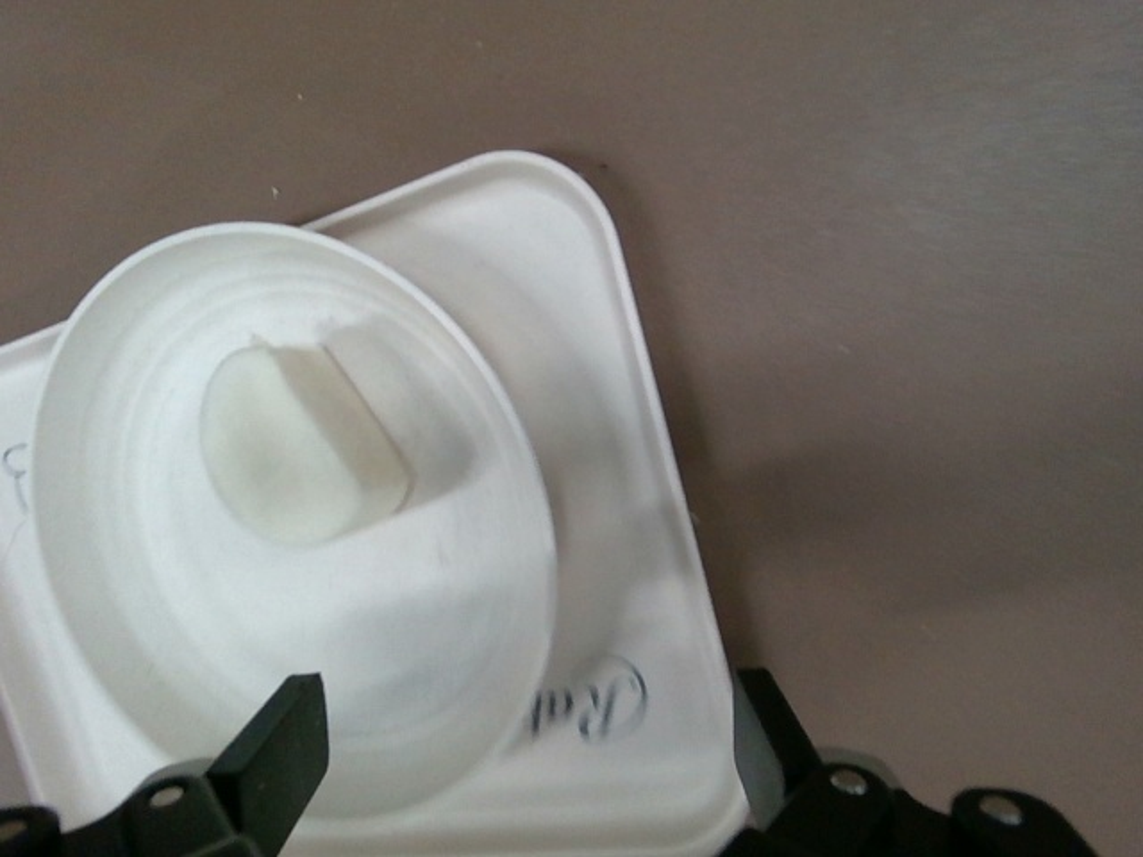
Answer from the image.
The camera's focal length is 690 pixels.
gripper aperture needed for the bun at pixel 295,449? Answer in mm. Just about 57 millimetres.
